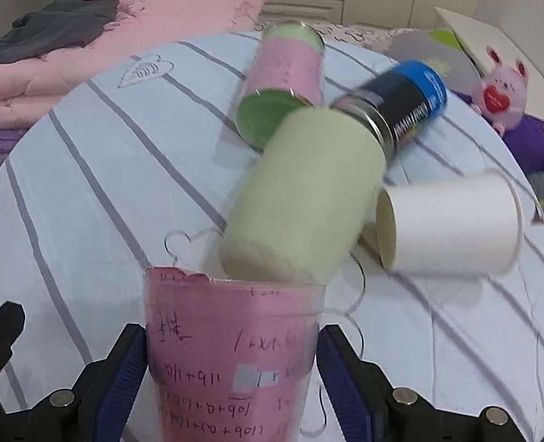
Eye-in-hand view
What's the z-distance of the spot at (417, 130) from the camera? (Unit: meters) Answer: Roughly 0.248 meters from the viewpoint.
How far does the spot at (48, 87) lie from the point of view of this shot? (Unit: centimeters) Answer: Estimated at 69.3 centimeters.
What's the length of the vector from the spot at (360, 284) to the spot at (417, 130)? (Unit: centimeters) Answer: Somewhere around 13.3 centimeters.
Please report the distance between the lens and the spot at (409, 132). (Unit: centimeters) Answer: Roughly 24.0 centimeters from the viewpoint.
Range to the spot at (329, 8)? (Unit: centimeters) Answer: Its depth is about 162.0 centimeters.
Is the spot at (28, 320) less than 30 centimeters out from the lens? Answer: Yes
